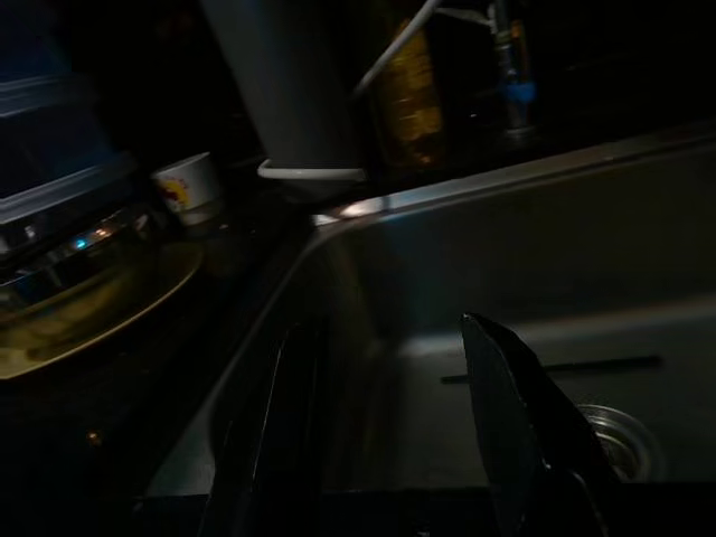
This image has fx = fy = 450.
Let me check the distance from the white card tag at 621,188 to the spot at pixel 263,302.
I can't spot any white card tag.
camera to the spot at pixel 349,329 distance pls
518 millimeters.
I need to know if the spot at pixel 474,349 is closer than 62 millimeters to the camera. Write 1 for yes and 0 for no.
0
